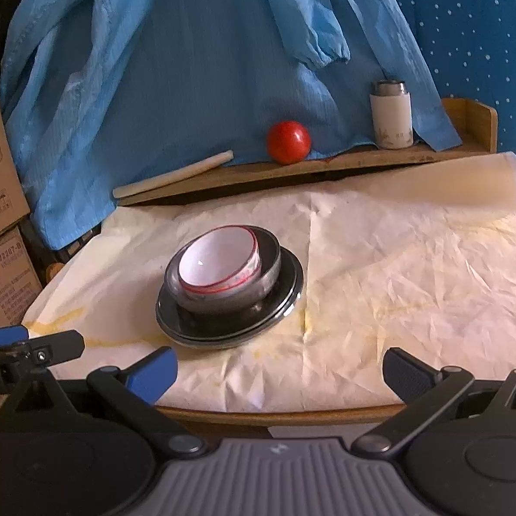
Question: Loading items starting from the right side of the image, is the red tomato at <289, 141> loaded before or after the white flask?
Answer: after

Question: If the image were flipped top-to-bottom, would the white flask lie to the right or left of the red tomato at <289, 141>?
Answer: right

